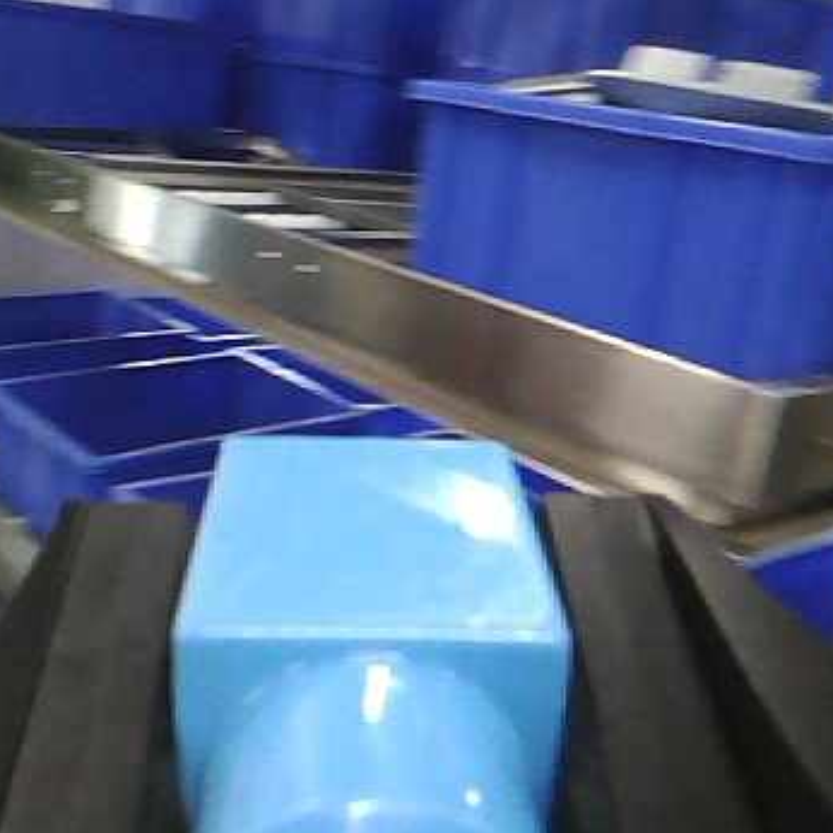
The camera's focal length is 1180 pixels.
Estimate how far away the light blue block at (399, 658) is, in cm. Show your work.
Physical span ≈ 3.0 cm
Opposite edges: (174, 658), (569, 658)
Span in pixels = 569 − 174 = 395 px
Depth = focal length × physical span / span in pixels = 1180 × 3.0 / 395 = 9.0 cm
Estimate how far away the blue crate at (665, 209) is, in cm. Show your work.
Physical span ≈ 15.3 cm
Opposite edges: (653, 345), (674, 115)
Span in pixels = √((674 − 653)² + (345 − 115)²) = 231 px
Depth = focal length × physical span / span in pixels = 1180 × 15.3 / 231 = 78.2 cm
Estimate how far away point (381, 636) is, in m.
0.089
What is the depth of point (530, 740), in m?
0.089
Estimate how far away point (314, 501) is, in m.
0.106
